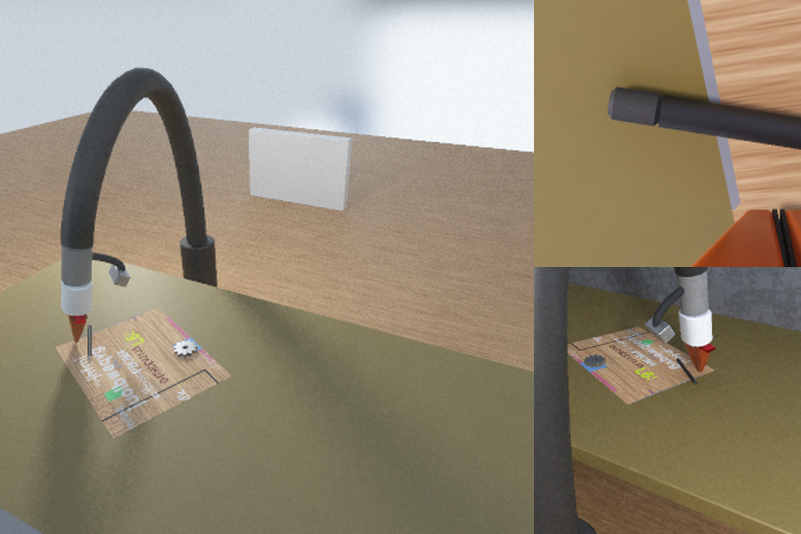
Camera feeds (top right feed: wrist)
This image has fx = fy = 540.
How far from the camera would you say the point at (x=668, y=241) is? About 0.144 m from the camera.
How far from the camera would you say the point at (x=605, y=79) is? About 0.117 m from the camera.
How far from the camera would you say the point at (x=544, y=166) is? About 0.132 m from the camera.
How far from the camera would you say the point at (x=670, y=232) is? About 0.142 m from the camera.
